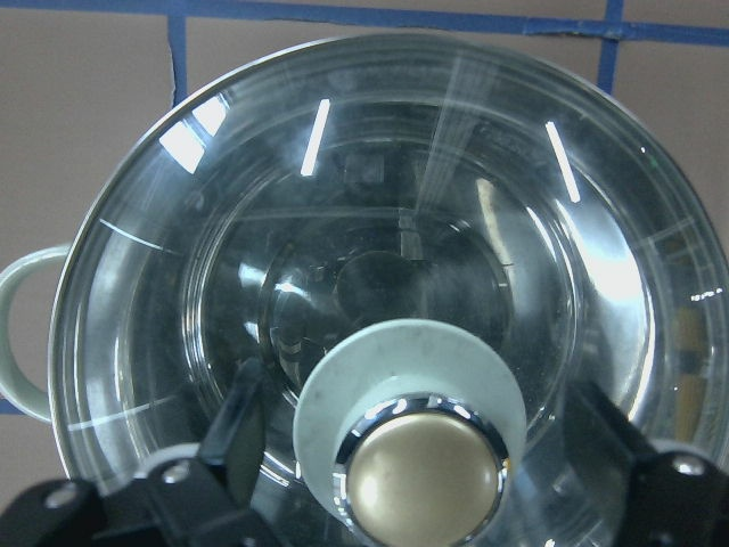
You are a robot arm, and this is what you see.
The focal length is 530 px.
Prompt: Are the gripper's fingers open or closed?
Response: Open

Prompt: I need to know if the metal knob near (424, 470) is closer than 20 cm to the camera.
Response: yes

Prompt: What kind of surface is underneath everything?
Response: A brownish surface with blue lines

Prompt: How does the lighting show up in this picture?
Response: Overhead lights make bright, streaky reflections on the shiny glass.

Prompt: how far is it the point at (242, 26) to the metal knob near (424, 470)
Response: Around 26.9 cm.

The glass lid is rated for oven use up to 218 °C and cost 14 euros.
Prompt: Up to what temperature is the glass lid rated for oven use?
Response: The glass lid is rated for oven use up to 218 °C.

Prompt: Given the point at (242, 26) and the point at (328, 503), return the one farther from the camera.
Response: The point at (242, 26) sits farther back.

